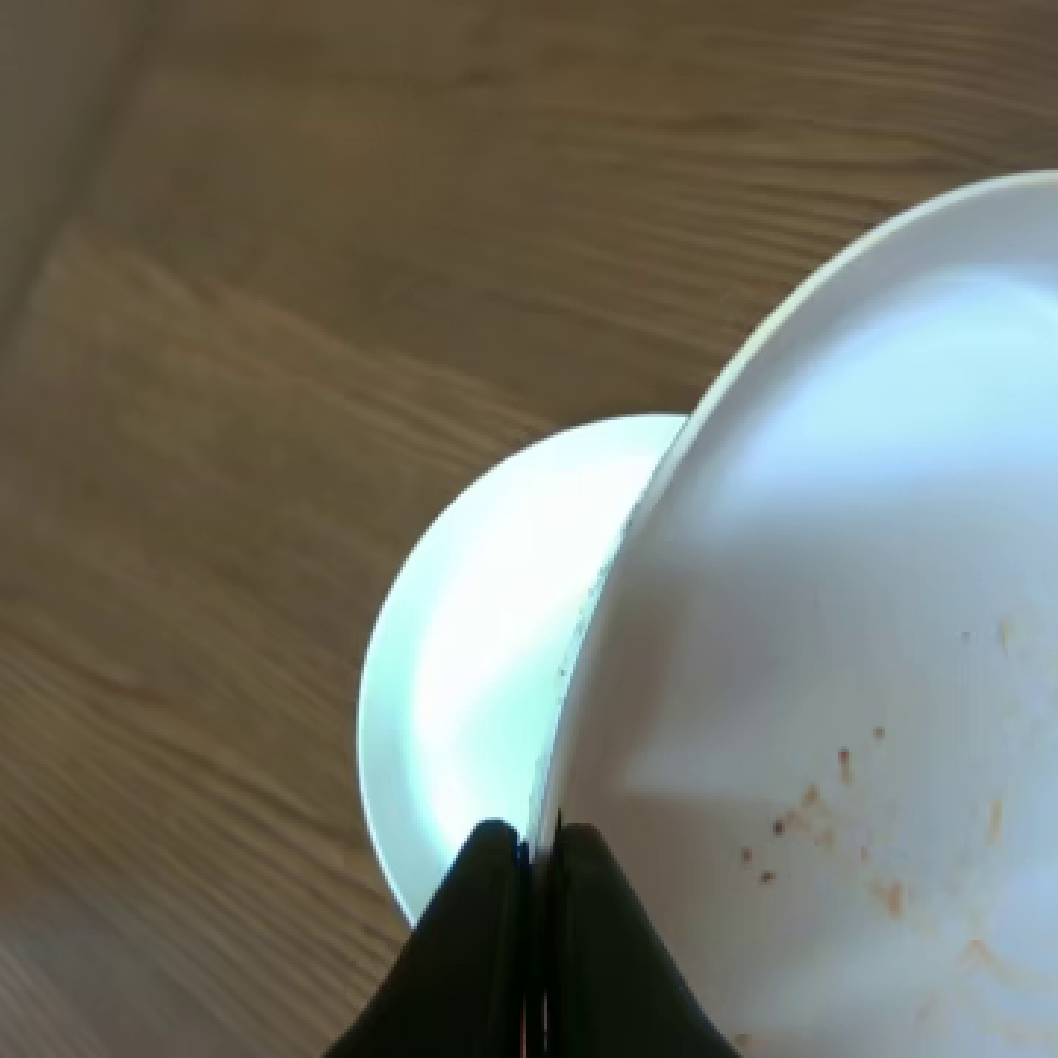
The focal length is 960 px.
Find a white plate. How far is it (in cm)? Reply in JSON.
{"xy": [483, 606], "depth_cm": 31.7}
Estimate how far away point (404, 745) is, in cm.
31.8
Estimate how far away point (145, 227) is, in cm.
44.7
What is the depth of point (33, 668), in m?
0.412
